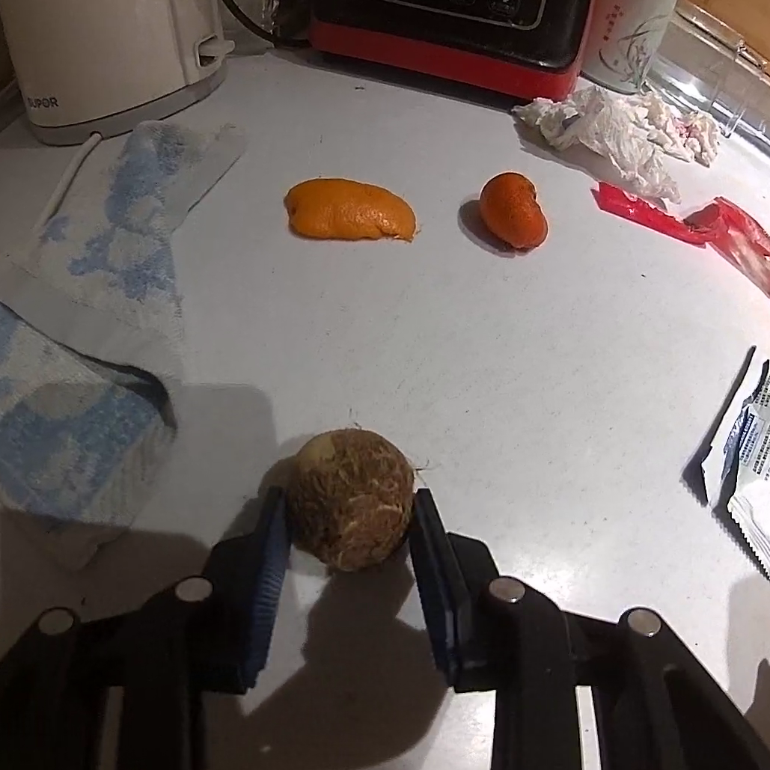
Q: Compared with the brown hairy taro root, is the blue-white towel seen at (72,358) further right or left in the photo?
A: Left
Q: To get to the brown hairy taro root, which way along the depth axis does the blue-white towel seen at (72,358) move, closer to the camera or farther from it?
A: Closer
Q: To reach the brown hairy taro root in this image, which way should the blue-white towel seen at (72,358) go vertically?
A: Down
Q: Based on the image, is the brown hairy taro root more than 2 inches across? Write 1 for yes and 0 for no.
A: 0
